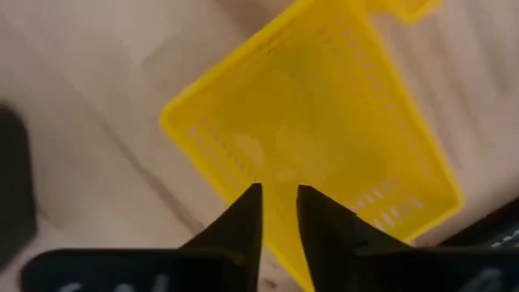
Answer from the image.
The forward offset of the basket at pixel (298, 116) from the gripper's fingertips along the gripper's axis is 8 cm.
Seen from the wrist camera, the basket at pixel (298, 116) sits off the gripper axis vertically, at 1 cm up.
